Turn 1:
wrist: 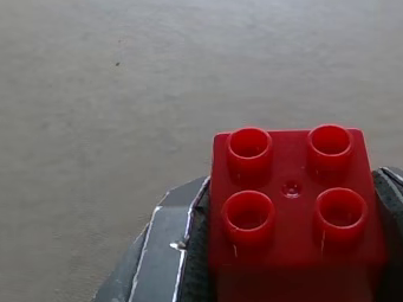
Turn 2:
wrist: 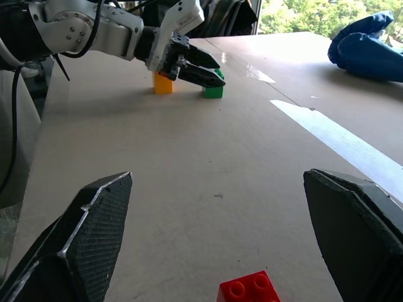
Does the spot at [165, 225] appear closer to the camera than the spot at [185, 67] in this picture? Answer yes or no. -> Yes.
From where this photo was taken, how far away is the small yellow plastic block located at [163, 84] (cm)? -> 41.4 cm.
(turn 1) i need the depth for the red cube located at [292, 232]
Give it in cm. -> 7.8 cm.
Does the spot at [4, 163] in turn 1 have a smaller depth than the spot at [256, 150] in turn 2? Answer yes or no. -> Yes.
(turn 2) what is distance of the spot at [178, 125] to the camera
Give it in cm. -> 34.7 cm.
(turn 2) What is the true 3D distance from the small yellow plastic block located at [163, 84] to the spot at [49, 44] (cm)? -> 16.7 cm.
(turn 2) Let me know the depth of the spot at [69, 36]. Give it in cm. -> 32.1 cm.
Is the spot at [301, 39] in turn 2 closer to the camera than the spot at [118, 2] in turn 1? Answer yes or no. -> No.
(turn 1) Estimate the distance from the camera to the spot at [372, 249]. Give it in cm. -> 7.4 cm.
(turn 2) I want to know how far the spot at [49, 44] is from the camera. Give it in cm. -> 31.6 cm.
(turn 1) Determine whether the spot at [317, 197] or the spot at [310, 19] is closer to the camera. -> The spot at [317, 197].
